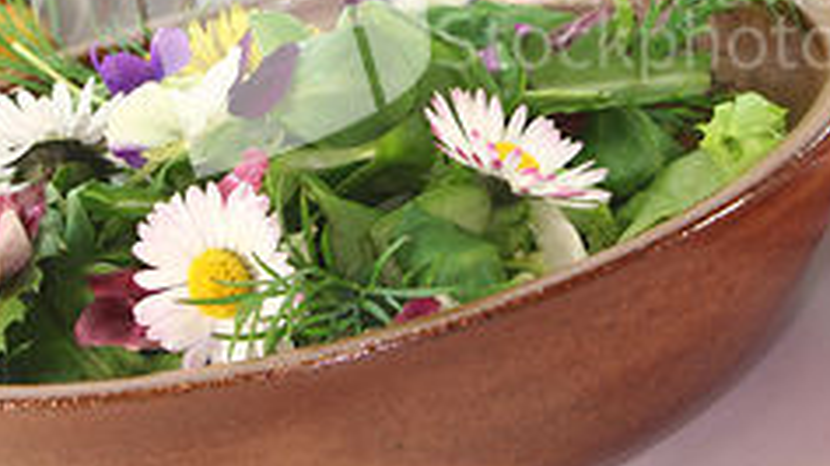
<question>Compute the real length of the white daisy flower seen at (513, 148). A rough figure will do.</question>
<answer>Probably 3 centimeters.</answer>
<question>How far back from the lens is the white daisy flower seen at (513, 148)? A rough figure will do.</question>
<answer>It's roughly 35 centimeters from the lens.</answer>
